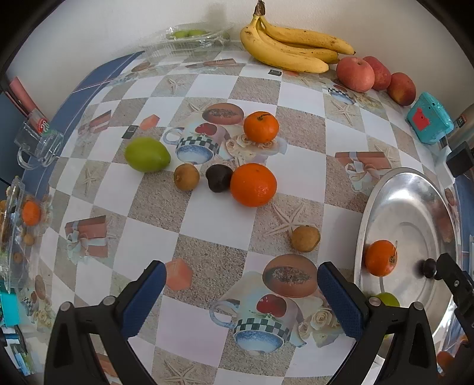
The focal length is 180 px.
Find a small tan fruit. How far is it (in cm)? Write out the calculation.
Location: (305, 237)
Edge pixels: (305, 225), (305, 252)
Span in the image = 252 − 225 = 27 px
Actual span ≈ 2.2 cm
Distance from the camera = focal length × actual span ÷ span in the image = 180 × 2.2 ÷ 27 = 14.7 cm
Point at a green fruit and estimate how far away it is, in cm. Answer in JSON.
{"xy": [145, 154], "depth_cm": 16.0}
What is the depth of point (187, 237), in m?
0.164
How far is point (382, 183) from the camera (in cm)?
14.0
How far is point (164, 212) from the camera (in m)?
0.172
